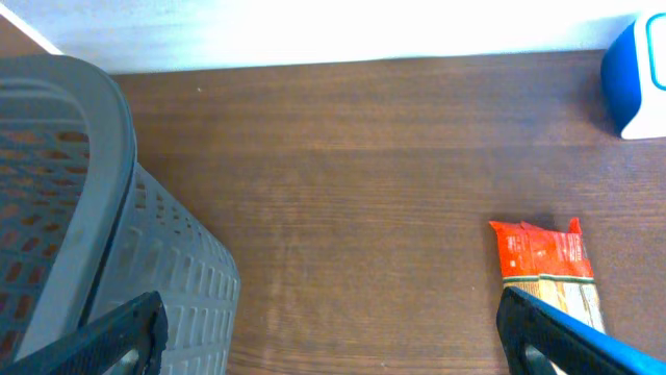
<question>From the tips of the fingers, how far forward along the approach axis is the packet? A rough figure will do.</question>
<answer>8 in</answer>
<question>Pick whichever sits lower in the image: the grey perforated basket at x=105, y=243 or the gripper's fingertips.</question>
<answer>The gripper's fingertips</answer>
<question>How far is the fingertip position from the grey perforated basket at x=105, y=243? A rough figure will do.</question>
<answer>4 in</answer>
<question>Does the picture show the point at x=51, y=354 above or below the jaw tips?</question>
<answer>Below</answer>
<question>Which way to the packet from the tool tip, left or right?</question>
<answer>Right</answer>
